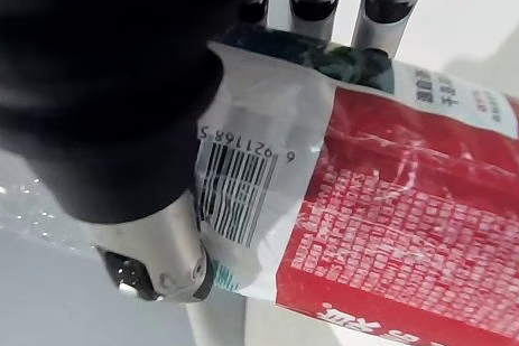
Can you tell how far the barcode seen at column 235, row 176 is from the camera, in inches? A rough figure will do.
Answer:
3 in.
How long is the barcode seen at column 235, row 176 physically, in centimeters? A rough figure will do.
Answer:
2 cm.
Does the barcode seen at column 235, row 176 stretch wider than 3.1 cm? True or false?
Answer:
False.
